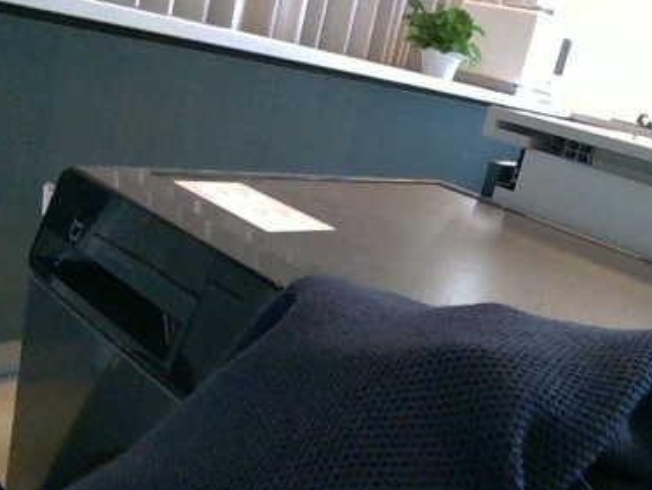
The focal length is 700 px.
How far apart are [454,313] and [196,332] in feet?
1.13

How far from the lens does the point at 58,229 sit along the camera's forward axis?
1.729 feet

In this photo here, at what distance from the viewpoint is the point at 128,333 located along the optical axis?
1.520 feet

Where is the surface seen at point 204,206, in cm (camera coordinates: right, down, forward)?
(-8.8, -2.8, 51.6)

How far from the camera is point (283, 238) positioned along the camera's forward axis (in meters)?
0.49

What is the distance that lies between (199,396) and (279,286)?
291 millimetres

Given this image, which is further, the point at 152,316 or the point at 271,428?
the point at 152,316

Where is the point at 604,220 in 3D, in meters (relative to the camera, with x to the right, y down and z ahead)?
(0.331, -0.029, 0.805)

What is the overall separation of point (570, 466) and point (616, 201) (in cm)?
79.8

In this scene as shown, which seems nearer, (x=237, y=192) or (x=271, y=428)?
(x=271, y=428)

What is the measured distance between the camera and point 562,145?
84.4 cm

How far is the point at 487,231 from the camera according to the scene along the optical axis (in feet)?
2.26

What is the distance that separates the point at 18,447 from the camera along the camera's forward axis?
0.58 meters

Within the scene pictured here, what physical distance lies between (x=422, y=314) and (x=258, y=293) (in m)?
0.30

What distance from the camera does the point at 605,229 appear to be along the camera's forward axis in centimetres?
80.4

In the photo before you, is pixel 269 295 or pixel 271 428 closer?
pixel 271 428

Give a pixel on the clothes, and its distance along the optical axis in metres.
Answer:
(405, 449), 0.068 metres

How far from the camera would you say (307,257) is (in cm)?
46.2
